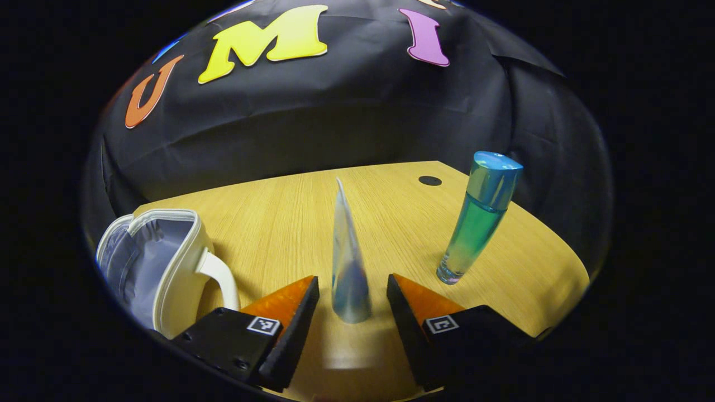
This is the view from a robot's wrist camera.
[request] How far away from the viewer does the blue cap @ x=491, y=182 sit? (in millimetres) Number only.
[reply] 85
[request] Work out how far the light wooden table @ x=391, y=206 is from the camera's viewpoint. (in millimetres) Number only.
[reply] 290
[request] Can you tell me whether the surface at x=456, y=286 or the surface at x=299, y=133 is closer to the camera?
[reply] surface at x=456, y=286
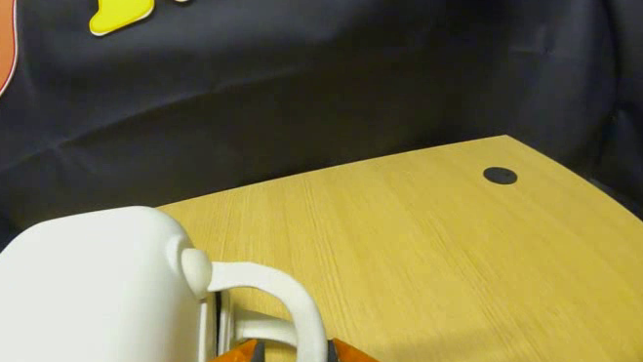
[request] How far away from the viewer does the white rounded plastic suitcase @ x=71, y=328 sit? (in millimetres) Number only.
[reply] 84
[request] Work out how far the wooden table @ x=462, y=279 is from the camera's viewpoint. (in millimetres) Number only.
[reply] 250
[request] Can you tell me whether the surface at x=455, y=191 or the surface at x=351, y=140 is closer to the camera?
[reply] surface at x=455, y=191
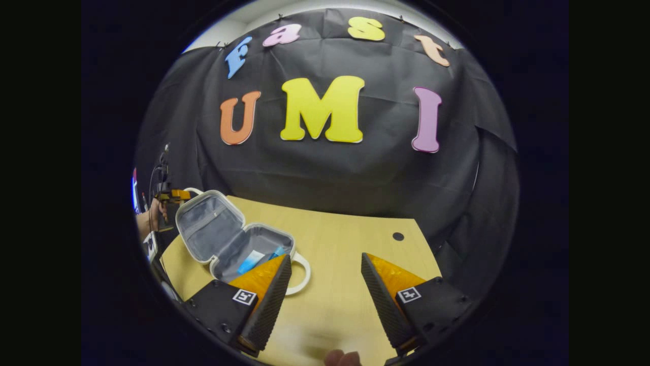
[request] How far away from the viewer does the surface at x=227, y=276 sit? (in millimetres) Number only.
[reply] 353
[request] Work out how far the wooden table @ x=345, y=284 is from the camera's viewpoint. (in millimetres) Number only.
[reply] 393
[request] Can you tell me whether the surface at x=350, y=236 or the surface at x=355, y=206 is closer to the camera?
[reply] surface at x=350, y=236
